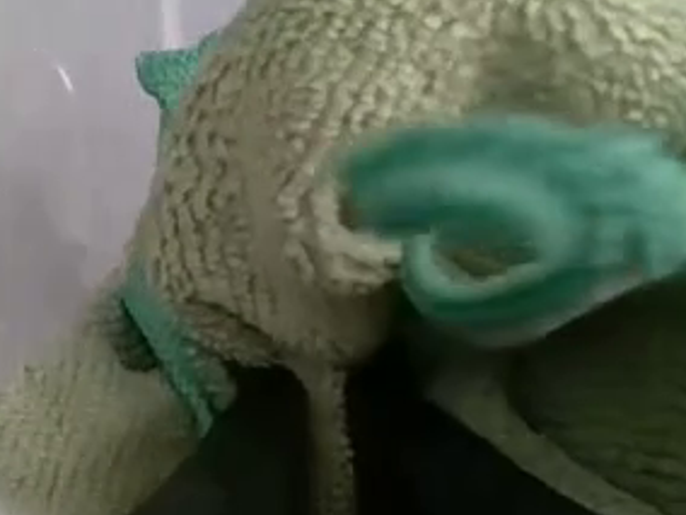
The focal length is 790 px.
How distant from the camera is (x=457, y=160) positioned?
0.085 m

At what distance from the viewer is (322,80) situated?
0.087m

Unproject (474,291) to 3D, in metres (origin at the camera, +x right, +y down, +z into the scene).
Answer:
(0.014, 0.004, 0.086)

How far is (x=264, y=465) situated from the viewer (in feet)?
0.239

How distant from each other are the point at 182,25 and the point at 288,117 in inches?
4.44

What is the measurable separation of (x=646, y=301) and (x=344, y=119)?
3.9cm

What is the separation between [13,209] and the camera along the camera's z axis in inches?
6.09

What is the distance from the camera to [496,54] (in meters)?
0.091

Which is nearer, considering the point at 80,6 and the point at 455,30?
the point at 455,30

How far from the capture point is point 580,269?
0.268 feet

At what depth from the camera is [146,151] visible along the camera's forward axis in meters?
0.164

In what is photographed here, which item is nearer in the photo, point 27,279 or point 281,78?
point 281,78

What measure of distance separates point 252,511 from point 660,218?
4.8cm

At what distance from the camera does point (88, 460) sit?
3.79 inches

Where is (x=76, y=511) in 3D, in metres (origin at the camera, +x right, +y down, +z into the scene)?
(-0.033, 0.031, 0.094)

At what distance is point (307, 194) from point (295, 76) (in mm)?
13

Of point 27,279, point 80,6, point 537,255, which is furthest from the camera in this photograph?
point 80,6

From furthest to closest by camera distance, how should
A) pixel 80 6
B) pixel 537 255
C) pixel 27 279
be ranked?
1. pixel 80 6
2. pixel 27 279
3. pixel 537 255

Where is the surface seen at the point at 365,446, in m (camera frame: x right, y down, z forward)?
(0.002, 0.020, 0.086)

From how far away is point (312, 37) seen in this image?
0.290ft

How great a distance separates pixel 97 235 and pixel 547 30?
9.6cm
